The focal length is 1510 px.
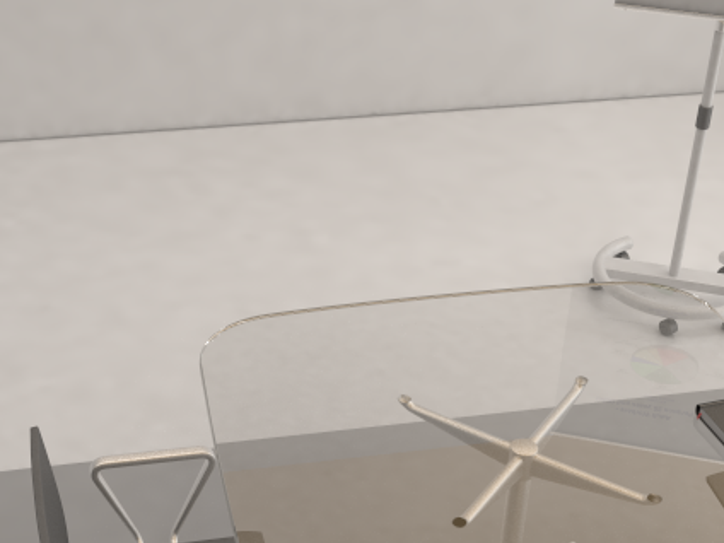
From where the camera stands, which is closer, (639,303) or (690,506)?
(690,506)

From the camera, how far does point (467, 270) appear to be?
536 centimetres

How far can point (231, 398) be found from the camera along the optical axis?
344cm

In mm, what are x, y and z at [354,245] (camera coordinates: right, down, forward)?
(-29, -95, 5472)

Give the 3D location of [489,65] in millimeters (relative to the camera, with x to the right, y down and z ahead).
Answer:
(530, -860, 6398)

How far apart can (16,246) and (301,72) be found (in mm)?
1488

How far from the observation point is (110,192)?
572 cm

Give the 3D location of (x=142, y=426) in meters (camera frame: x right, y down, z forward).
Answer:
(-0.66, 0.46, 4.51)

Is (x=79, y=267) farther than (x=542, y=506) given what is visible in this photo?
Yes

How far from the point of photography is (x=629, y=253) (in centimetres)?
552

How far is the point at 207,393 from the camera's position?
3.45 meters

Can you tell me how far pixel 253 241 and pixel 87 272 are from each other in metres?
0.62

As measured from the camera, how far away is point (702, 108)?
4860mm

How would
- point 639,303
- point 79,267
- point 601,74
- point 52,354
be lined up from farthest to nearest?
1. point 601,74
2. point 79,267
3. point 52,354
4. point 639,303

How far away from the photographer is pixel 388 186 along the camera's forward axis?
19.2 ft

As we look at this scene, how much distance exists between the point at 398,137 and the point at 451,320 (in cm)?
255

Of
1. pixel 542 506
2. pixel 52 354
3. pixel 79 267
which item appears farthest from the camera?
pixel 79 267

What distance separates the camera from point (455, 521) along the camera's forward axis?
10.2 ft

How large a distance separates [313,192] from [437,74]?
0.92 m

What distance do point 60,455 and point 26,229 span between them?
1.33 metres

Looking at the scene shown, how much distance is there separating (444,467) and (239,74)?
3191 millimetres

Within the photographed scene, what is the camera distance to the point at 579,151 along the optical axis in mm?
6196

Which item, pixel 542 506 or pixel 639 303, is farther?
pixel 639 303
